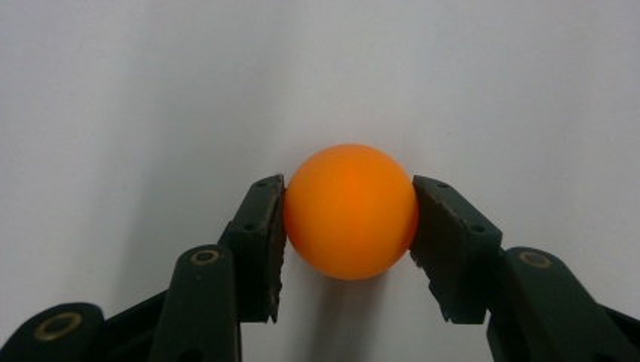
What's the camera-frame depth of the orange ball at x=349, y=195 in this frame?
3.1 in

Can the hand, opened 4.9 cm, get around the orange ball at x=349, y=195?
yes

